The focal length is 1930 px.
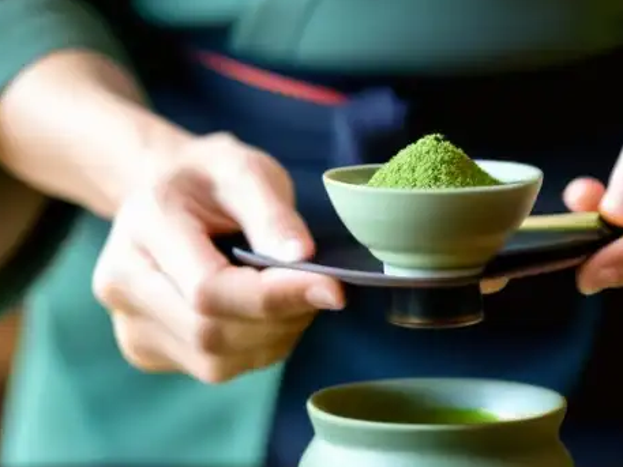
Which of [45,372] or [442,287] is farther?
[45,372]

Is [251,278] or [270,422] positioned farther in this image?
[270,422]

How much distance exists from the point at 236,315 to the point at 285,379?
1.17 feet

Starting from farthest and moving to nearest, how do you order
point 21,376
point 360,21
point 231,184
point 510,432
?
point 21,376 → point 360,21 → point 231,184 → point 510,432

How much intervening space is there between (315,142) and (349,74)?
0.19 ft

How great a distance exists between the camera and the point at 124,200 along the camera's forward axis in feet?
4.13

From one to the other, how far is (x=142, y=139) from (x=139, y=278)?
0.42 ft

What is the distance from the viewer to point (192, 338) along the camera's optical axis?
3.78 feet

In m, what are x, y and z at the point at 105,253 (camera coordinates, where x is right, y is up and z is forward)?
(-0.13, -0.01, 1.20)

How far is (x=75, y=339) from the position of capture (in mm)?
1536

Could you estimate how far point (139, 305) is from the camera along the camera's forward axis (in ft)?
3.93

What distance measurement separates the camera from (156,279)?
3.79ft

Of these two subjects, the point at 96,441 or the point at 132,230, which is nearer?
the point at 132,230

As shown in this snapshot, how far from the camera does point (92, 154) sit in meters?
1.29

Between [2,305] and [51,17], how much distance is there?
0.26 metres

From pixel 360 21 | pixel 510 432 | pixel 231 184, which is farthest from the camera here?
pixel 360 21

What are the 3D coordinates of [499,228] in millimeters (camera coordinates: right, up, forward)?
(96, 3, 981)

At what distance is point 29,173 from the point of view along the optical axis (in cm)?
138

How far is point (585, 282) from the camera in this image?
108 centimetres

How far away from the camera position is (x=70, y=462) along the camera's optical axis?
1.55 metres

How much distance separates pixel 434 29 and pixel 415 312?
15.8 inches

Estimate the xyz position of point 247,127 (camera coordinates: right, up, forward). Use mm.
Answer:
(-47, 79, 1439)

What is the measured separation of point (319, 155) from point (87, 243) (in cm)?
21
